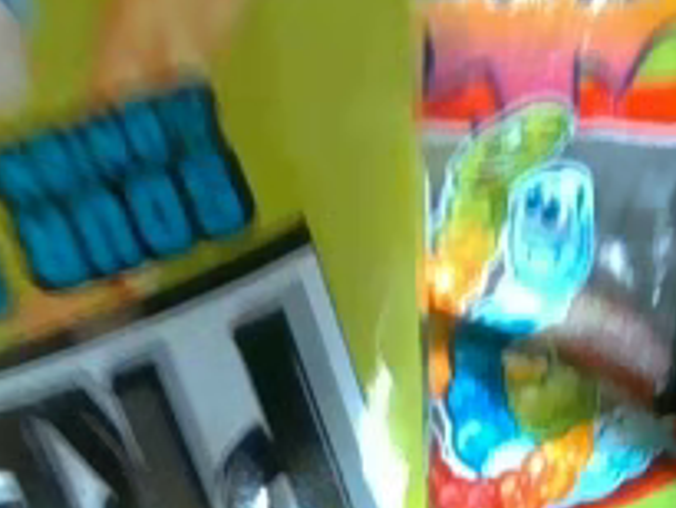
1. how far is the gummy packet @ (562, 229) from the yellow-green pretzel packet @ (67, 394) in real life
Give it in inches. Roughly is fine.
3
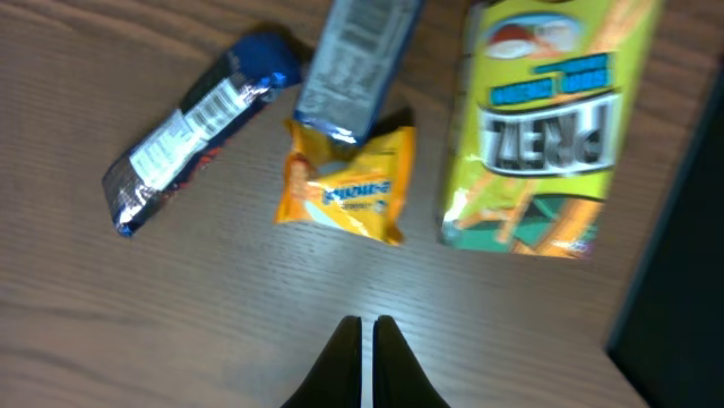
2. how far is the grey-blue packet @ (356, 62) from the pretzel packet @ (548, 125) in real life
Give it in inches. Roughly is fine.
4
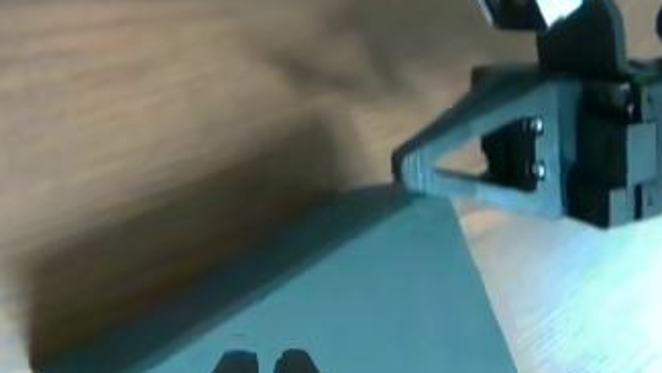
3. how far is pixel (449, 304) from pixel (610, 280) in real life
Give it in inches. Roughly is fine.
11
